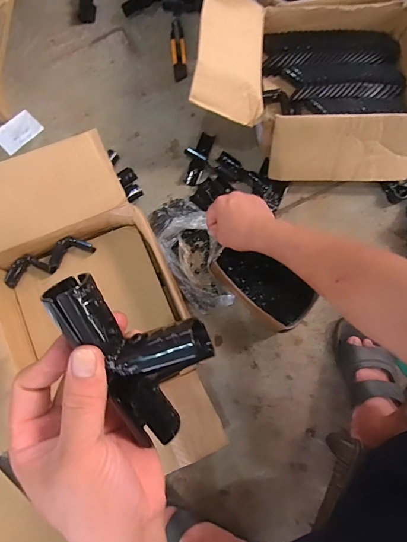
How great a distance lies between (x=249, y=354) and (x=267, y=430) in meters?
0.147

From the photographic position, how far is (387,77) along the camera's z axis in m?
0.789

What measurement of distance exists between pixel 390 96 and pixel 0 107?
86.2 cm

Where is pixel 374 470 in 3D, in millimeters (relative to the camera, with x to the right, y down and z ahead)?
(208, 242, 437)

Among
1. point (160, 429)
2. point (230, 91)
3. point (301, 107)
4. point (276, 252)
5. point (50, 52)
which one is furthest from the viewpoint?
point (50, 52)

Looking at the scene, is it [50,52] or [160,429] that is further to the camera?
[50,52]

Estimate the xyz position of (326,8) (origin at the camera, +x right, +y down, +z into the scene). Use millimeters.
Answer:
(264, -566, 776)

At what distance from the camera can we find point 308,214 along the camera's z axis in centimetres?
79.8

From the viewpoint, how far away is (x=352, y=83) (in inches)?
31.22

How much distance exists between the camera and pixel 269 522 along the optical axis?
677 millimetres

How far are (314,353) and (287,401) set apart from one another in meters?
0.110

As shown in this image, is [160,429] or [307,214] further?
[307,214]

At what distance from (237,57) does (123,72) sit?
327mm

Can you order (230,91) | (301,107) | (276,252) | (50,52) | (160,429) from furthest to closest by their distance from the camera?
(50,52), (301,107), (230,91), (276,252), (160,429)

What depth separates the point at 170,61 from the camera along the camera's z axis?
2.831 ft

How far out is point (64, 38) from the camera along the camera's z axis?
88.0 centimetres

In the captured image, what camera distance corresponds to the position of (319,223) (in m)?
0.803

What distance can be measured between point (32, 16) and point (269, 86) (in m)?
0.618

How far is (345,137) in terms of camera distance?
0.718 metres

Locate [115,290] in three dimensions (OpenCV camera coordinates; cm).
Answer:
(-16.9, 3.7, 69.1)

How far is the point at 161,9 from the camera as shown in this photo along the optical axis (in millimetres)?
905

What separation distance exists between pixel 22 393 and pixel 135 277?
1.566ft

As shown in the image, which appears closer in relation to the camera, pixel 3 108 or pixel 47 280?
pixel 47 280
